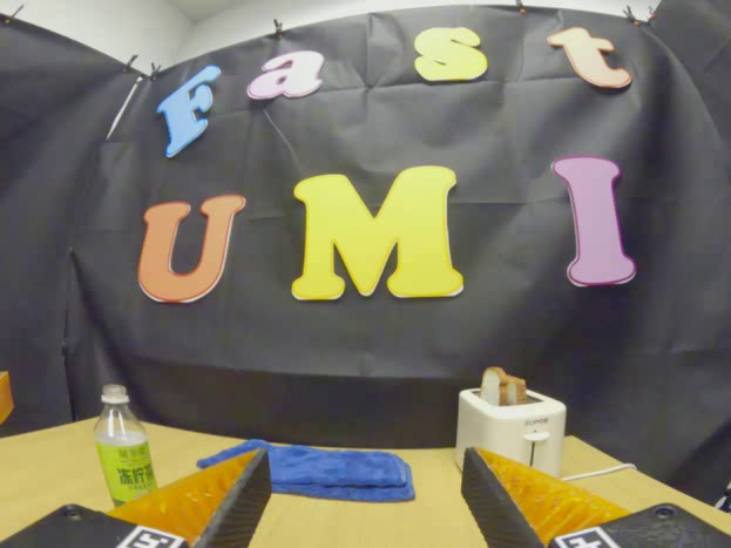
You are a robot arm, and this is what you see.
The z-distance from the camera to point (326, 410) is 71.3 cm.
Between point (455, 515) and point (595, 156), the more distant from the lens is point (595, 156).
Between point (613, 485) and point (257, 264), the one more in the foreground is point (613, 485).
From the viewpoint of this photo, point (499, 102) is 76.9 cm away.
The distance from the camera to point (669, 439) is 52.7 cm.
